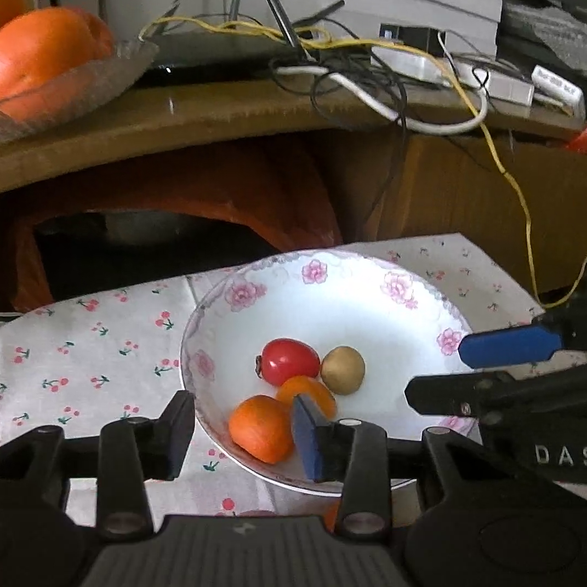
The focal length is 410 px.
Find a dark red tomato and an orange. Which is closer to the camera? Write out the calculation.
Dark red tomato: at (283, 360), depth ≈ 22.9 cm
Orange: at (259, 424), depth ≈ 18.1 cm
Compare the depths: 18.1 < 22.9
Closer to the camera: orange
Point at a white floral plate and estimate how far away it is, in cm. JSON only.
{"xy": [320, 298], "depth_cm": 29.1}
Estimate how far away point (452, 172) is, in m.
0.351
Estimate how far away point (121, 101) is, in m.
0.290
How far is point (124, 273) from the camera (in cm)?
38.0
